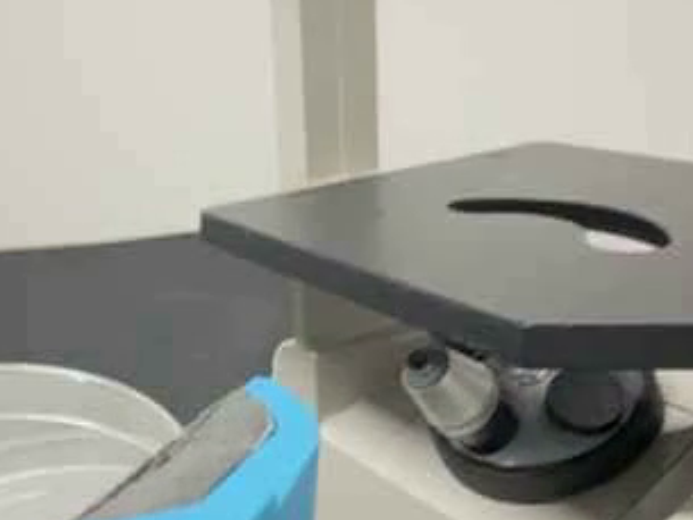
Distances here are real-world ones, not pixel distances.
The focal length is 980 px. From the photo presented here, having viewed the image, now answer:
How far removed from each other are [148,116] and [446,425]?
0.799 meters

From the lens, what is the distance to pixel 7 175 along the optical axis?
104.5 centimetres

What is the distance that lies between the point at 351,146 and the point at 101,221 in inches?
27.41

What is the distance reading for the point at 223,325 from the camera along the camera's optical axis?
777 mm

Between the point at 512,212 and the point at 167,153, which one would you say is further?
the point at 167,153

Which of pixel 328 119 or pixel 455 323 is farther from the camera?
pixel 328 119

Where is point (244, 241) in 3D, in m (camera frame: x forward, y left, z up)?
(0.332, 0.035, 0.006)

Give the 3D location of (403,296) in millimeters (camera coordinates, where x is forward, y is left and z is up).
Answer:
(268, -15, -10)

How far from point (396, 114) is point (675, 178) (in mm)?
618

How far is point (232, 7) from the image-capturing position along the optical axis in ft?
3.358

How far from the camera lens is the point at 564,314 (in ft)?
0.787

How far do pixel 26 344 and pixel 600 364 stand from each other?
61.0cm

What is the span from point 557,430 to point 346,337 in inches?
4.01

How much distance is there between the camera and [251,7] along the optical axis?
3.368 feet

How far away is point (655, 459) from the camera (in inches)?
12.37

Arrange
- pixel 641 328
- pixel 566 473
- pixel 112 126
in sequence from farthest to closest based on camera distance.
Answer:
1. pixel 112 126
2. pixel 566 473
3. pixel 641 328

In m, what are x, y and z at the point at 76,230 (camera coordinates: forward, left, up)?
(1.072, 0.297, 0.033)

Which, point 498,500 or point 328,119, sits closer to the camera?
point 498,500

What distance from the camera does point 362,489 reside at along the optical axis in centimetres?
36.2

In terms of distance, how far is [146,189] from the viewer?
1069 millimetres

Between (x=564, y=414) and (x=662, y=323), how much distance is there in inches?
3.41

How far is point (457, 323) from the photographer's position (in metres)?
0.251

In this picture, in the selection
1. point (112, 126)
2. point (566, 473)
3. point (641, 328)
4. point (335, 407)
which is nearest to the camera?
point (641, 328)
